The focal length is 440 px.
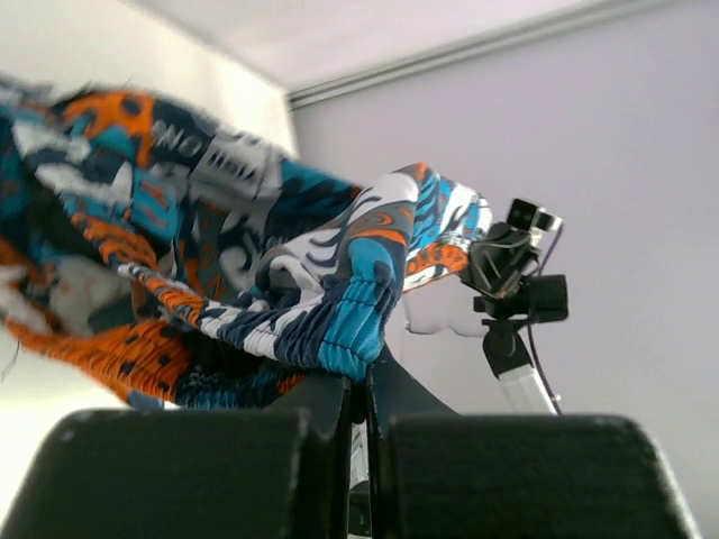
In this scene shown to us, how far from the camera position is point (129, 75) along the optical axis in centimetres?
51.2

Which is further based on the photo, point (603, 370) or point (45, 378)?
point (603, 370)

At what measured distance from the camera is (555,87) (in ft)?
2.713

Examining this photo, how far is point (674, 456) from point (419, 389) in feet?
3.297

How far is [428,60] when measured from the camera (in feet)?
2.884

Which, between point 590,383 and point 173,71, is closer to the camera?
point 173,71

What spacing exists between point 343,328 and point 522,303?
1.878ft

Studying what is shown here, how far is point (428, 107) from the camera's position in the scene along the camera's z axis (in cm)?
90.6

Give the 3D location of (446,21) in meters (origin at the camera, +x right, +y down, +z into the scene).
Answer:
(0.146, -0.442, 0.766)

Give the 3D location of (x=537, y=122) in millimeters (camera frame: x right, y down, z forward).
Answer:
(337, -291, 845)

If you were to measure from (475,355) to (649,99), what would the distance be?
0.581 metres

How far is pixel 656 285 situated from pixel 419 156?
0.517 m

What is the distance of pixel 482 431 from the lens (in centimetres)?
3.4

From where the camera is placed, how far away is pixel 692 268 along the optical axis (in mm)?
786

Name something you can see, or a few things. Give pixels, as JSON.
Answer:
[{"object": "graphic shorts", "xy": [281, 270]}]

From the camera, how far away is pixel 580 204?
835 mm

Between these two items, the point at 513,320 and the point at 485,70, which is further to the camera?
the point at 485,70

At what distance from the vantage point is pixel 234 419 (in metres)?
0.035
